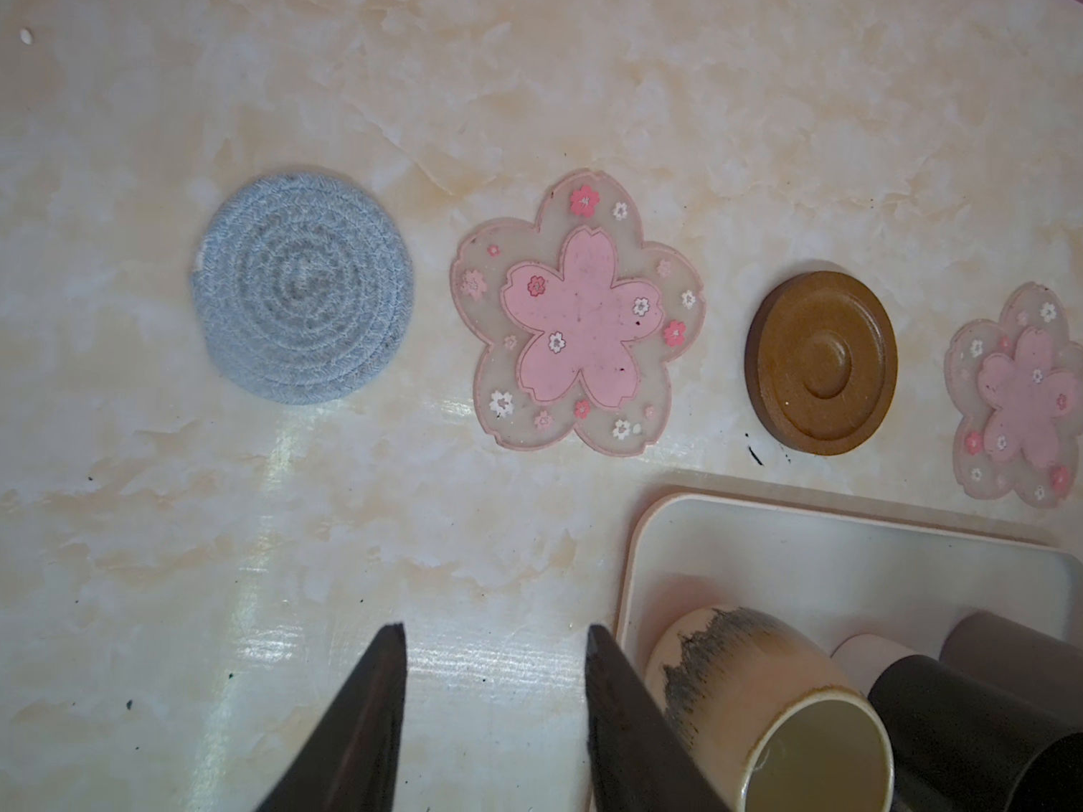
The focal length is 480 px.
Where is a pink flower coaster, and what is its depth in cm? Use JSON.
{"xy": [583, 302], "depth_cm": 27.8}
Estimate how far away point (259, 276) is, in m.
0.235
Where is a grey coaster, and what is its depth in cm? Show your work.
Position in the image: (300, 266)
Endpoints: (195, 305), (411, 269)
Apparent size = √((411 - 195)² + (305 - 269)²) = 219 px
Real size ≈ 10.3 cm
Depth = focal length · real size / apparent size = 480 · 10.3 / 219 = 22.6 cm
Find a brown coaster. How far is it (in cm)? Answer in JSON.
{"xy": [822, 341], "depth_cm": 30.8}
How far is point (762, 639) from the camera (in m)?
0.233
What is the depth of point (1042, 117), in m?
0.357
